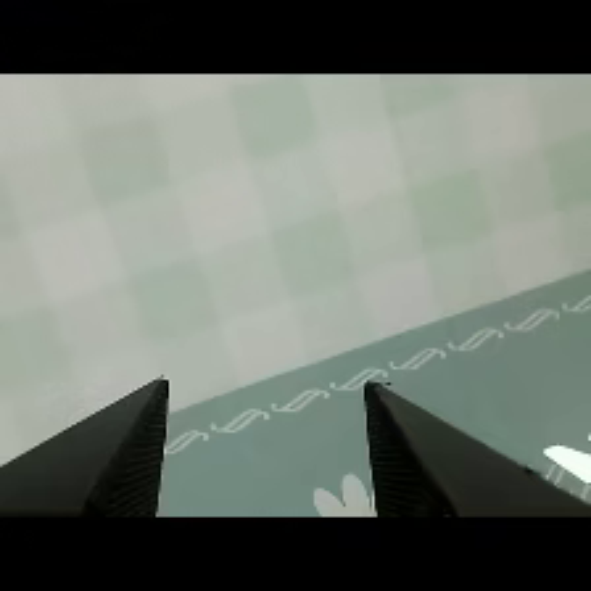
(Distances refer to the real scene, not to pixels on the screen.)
As the crow flies, point x=125, y=420 to point x=80, y=389 is 0.247 m.
Taking depth into account, point x=30, y=331 and point x=526, y=278 are 0.266 m apart.
Between point x=125, y=420 and point x=526, y=278, the greater distance from the camera belongs to point x=526, y=278.
The camera is separated from point x=336, y=370 by 0.345 m.
Relative to the camera, point x=30, y=331 sits at a depth of 0.320 m.
Point x=17, y=346 lies at roughly 0.321 m from the camera.
Measured point to point, point x=336, y=370 and point x=17, y=346 are 0.166 m apart.
